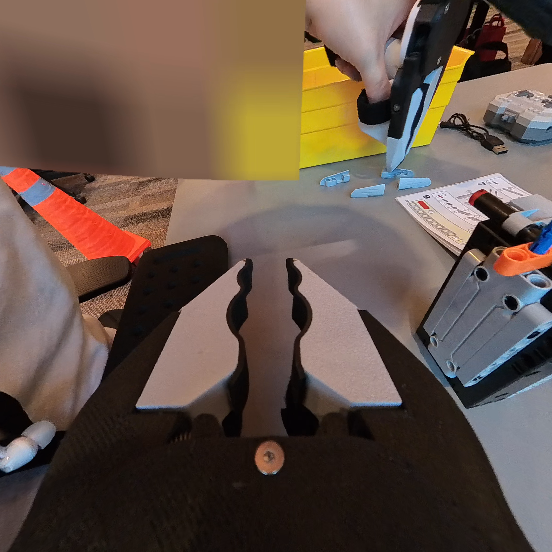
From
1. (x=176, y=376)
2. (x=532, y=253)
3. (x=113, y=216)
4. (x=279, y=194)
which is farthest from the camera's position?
(x=113, y=216)

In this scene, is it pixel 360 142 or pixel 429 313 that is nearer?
pixel 429 313

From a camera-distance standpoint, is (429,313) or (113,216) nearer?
(429,313)

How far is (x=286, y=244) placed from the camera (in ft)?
0.918

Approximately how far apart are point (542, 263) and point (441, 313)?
0.201ft

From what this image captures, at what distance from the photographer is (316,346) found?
0.261ft

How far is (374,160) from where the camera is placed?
370mm

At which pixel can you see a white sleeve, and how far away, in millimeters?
(22,291), 183 millimeters

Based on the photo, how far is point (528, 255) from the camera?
0.298ft

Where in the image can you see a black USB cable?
(479, 135)

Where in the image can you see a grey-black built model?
(499,313)

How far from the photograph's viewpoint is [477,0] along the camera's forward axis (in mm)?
1938

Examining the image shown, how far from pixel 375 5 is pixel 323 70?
0.296 m

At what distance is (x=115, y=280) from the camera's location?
417 mm

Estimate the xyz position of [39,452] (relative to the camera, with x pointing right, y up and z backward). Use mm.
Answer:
(-153, -114, -157)

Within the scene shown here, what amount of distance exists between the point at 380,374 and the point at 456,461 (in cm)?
2.3

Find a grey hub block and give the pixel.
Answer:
(531,116)

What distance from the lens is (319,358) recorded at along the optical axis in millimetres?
75

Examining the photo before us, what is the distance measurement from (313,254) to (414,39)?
184 millimetres

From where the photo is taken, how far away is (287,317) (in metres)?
0.218

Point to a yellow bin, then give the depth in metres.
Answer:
[346,119], 0.333 metres

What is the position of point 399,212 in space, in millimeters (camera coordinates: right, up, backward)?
(139, 71, -288)

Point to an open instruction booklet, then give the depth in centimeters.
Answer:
(444, 210), 27.7 centimeters
